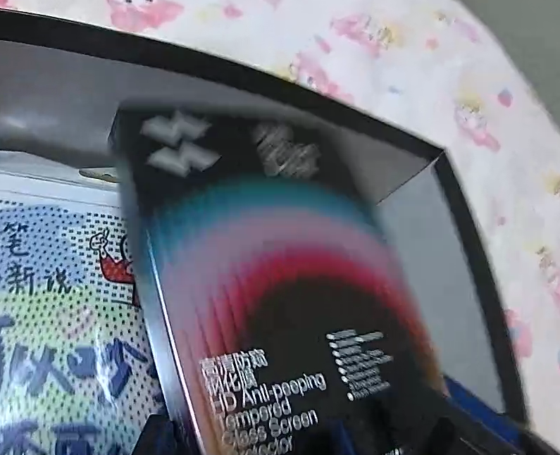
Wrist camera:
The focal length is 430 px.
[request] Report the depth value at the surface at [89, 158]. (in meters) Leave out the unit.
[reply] 0.216
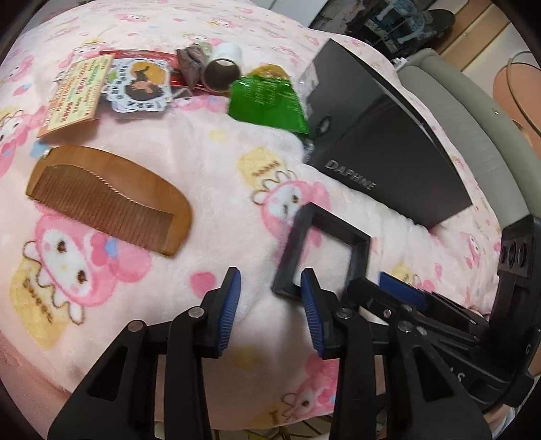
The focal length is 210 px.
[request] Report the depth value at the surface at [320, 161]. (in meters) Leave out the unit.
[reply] 0.198
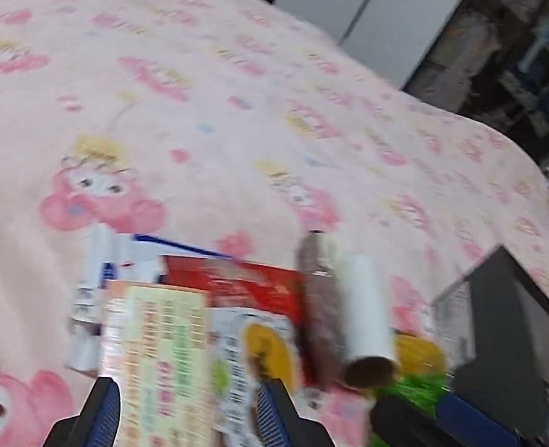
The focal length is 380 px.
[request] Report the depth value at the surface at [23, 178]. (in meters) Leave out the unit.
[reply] 0.205
